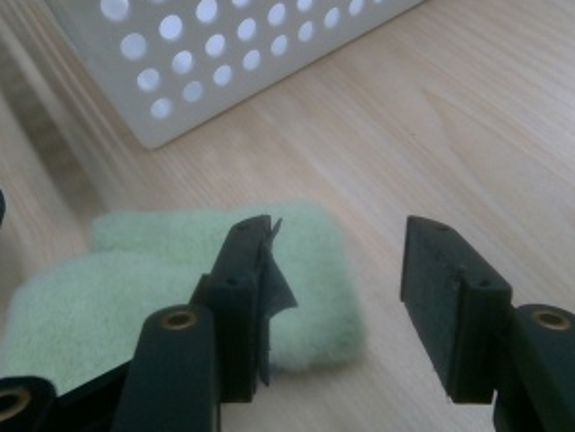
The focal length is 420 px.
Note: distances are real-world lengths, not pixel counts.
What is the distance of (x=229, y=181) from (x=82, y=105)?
0.304 ft

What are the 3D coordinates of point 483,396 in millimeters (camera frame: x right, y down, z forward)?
(36, 33, 76)

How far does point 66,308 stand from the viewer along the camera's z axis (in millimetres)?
132

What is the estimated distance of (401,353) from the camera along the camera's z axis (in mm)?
145

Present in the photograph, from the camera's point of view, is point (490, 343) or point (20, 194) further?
point (20, 194)

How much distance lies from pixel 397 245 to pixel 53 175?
0.512 feet

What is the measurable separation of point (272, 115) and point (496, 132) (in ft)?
0.341

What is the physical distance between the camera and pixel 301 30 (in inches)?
7.60

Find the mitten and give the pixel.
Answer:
[181,279]

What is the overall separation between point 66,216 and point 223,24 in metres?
0.104

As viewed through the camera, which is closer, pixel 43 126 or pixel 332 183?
pixel 332 183

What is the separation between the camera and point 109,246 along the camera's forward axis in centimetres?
16.0

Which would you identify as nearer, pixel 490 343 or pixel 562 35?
pixel 490 343

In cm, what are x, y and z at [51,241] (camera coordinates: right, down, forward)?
(-9.8, 1.1, 17.7)

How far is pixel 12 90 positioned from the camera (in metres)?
0.224

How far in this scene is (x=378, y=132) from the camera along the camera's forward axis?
193 mm

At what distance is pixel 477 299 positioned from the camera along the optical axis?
0.070 meters

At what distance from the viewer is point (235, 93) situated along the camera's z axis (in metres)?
0.198
